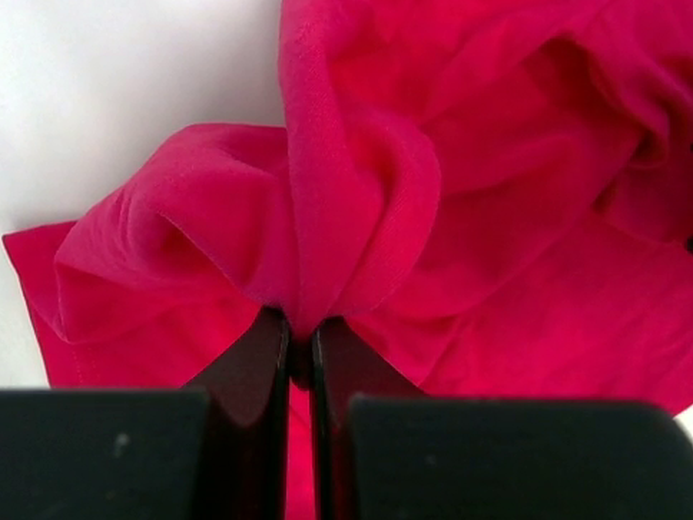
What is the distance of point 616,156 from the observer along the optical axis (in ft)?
0.806

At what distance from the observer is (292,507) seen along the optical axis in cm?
9.8

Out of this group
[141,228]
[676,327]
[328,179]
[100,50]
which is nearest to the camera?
[328,179]

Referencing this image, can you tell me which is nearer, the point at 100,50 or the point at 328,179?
the point at 328,179

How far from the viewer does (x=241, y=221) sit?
0.479ft

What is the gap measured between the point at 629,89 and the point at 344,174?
157mm

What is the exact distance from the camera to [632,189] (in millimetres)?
254

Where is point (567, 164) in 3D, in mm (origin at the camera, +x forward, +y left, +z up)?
(242, -93, 41)

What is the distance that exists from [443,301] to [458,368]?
0.118ft

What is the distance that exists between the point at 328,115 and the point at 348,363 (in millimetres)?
80

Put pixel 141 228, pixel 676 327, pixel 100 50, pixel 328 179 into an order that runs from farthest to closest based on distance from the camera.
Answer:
pixel 676 327 → pixel 100 50 → pixel 141 228 → pixel 328 179

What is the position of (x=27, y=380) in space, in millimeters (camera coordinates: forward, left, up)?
(250, 146, -55)

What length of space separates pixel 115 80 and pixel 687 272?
276 millimetres

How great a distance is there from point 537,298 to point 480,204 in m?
0.053

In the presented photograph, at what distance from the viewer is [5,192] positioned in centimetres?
24.0

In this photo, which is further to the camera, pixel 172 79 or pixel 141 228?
pixel 172 79

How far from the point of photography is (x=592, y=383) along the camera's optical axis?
0.274 metres

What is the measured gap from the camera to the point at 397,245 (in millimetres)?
142

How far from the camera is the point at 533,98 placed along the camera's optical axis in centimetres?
25.2

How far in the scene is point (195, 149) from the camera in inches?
7.15

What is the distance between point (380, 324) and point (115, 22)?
17.7 centimetres

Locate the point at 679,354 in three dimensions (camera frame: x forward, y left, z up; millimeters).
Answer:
(276, -156, -44)

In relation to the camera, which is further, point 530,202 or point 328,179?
point 530,202
